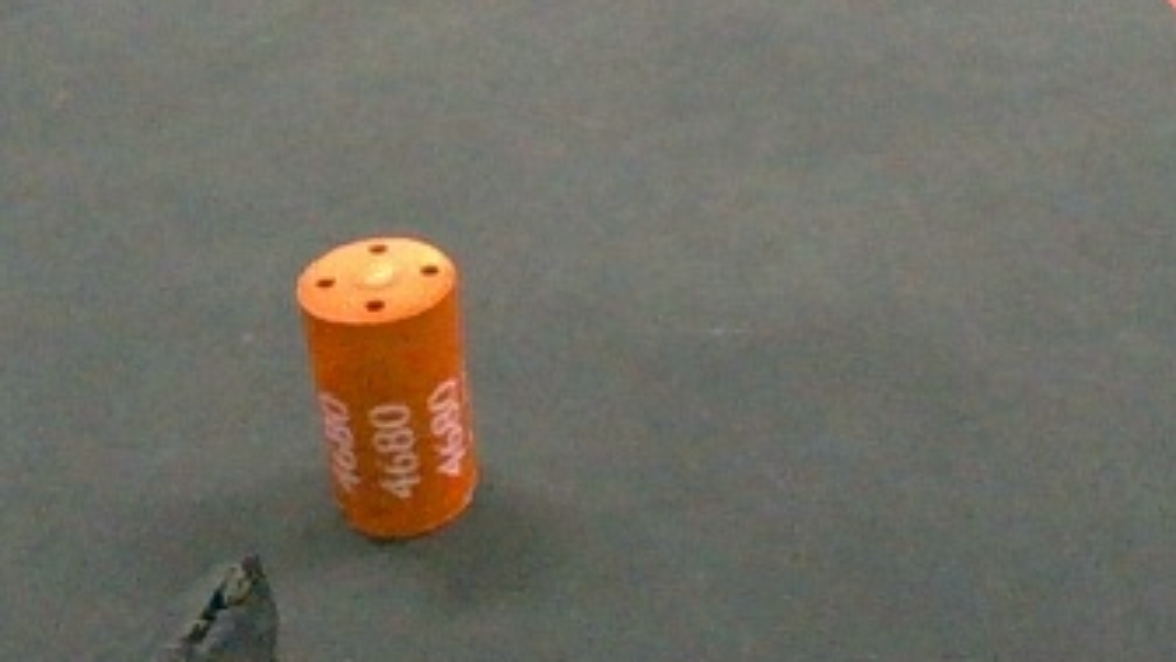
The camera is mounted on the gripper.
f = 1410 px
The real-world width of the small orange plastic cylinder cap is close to 4.1 cm.
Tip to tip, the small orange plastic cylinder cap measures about 8.9 cm.
